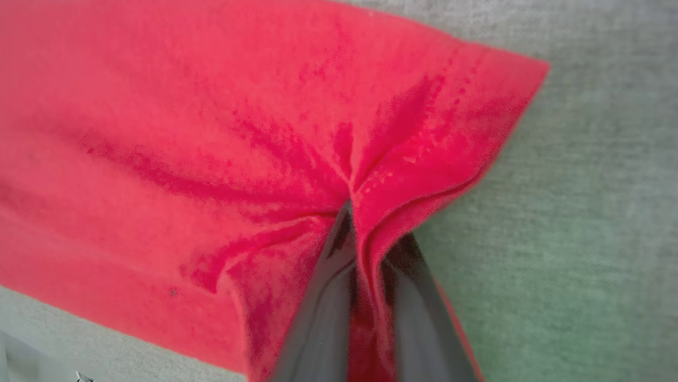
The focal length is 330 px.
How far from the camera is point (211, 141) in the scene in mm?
107

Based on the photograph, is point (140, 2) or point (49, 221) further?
point (49, 221)

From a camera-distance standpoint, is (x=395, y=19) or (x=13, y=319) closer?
(x=395, y=19)

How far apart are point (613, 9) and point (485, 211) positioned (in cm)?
5.3

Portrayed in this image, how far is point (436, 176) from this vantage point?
0.079 meters

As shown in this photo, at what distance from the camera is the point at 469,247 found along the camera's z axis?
84 millimetres

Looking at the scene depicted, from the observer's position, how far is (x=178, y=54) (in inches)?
4.07

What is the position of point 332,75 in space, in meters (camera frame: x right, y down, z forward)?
(-0.002, -0.031, 0.087)

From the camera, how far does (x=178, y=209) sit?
0.118 meters

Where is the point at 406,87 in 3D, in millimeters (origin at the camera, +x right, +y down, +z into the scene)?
(16, -25, 78)

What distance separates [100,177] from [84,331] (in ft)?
0.323

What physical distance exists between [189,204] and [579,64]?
120 mm

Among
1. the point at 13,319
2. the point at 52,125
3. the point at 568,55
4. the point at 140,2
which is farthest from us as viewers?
the point at 13,319

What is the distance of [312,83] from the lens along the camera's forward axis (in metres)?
0.090

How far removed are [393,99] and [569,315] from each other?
71 mm

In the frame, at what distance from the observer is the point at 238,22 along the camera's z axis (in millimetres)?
93

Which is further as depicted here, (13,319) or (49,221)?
(13,319)

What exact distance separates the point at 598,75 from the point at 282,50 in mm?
78

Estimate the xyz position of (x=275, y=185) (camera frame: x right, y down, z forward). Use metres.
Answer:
(-0.019, -0.002, 0.102)

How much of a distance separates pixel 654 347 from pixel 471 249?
0.051 meters

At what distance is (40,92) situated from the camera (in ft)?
0.423

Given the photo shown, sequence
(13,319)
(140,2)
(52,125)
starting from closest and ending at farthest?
(140,2), (52,125), (13,319)

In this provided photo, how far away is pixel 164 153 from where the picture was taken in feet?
0.380
